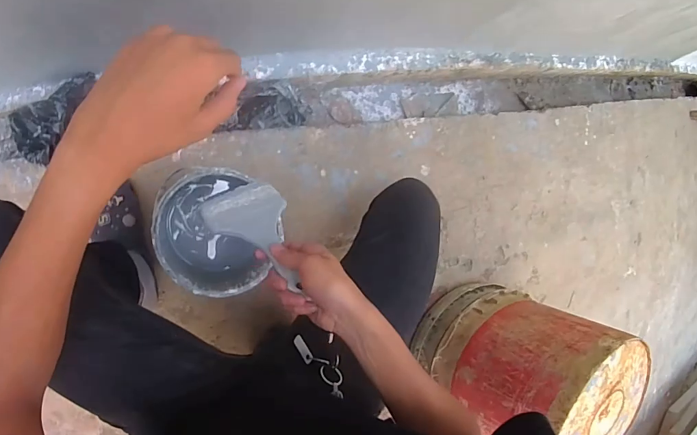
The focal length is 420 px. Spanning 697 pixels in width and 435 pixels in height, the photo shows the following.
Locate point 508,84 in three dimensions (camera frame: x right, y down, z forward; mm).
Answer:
(482, -367, 1127)

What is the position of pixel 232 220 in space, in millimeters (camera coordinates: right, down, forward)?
(-132, 5, 472)

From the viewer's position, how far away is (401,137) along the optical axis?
0.866m

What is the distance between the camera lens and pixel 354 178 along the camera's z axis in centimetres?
83.3

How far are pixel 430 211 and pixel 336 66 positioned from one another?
1.184 ft

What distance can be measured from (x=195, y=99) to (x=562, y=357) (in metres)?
0.610

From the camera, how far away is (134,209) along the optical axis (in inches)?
25.57

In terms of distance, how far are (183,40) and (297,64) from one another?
23.01 inches

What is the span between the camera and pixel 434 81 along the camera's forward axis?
102.4 cm

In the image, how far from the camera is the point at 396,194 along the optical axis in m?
0.687

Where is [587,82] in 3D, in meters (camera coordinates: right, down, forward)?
(0.877, -0.430, 1.272)

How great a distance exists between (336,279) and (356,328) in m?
0.055

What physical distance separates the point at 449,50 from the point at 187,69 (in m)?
0.801

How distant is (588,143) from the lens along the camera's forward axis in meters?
1.087

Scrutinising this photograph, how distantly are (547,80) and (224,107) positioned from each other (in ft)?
4.023

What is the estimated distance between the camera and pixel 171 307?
73.3cm

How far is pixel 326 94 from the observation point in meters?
0.925

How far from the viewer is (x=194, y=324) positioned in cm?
72.8
